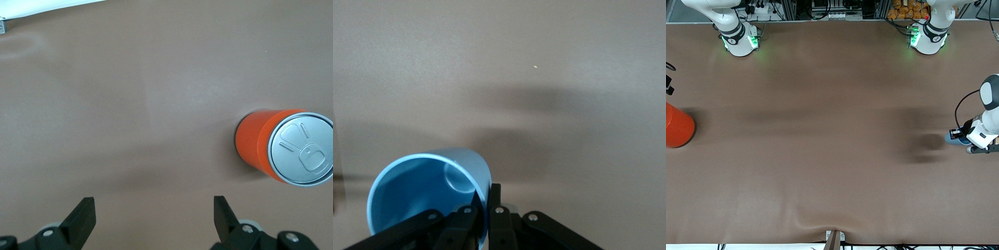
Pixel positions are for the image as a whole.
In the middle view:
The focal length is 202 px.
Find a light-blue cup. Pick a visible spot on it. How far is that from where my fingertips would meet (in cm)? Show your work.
Where the fingertips would meet: pixel (488, 203), depth ≈ 16.4 cm
Light-blue cup: pixel (422, 182), depth ≈ 18.6 cm
Forward = object depth - fingertip depth = 18.6 - 16.4 = 2.2 cm
Right of the fingertips ≈ -6.3 cm
Down from the fingertips ≈ -1.1 cm
Total distance = sqrt(forward^2 + right^2 + down^2) = sqrt(2.2^2 + (-6.3)^2 + (-1.1)^2) = 6.8 cm
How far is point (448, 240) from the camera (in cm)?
8.9
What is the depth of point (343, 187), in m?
0.277
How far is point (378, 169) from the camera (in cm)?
27.5
